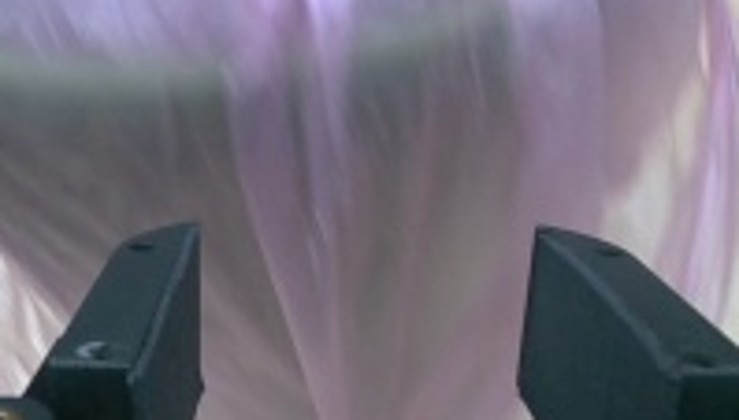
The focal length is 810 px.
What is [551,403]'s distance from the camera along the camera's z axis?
96 mm

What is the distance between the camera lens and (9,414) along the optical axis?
6.5 cm

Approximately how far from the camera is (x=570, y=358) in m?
0.092

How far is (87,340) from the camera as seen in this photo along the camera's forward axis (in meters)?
0.072

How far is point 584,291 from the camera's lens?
0.293 ft
